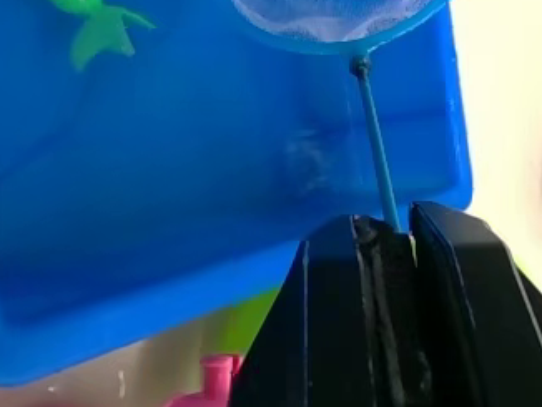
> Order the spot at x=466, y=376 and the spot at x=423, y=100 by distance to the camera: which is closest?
The spot at x=466, y=376
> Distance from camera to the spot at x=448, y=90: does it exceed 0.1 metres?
Yep
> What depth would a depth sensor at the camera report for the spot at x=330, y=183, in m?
0.262 metres
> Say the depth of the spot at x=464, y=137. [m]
0.247 metres
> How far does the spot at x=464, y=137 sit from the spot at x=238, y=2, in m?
0.105 metres
